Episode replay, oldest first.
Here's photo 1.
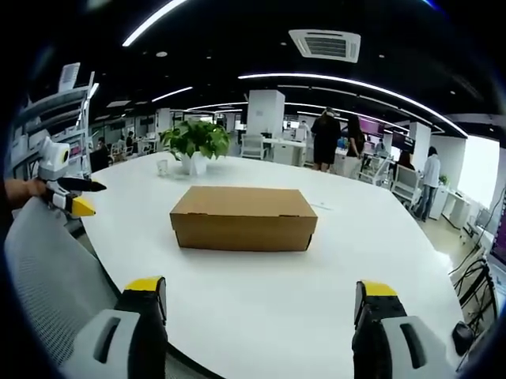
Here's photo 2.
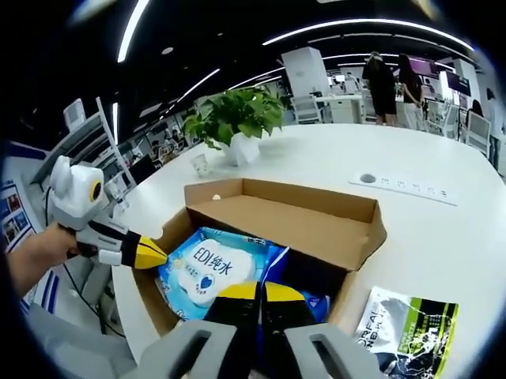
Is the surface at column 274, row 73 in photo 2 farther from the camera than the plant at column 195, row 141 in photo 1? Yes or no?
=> yes
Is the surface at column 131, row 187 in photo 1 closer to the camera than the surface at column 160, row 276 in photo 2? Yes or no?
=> no
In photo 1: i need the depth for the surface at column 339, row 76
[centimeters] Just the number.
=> 288
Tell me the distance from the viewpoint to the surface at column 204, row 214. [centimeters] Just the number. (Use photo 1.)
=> 31
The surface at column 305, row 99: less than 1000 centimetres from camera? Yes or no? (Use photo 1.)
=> yes
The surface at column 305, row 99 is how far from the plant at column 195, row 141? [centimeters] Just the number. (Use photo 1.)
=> 632
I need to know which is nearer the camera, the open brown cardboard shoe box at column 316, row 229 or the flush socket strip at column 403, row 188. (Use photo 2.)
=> open brown cardboard shoe box
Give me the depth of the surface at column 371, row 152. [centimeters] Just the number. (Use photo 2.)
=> 43
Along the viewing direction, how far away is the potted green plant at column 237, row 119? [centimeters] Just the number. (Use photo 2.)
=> 50
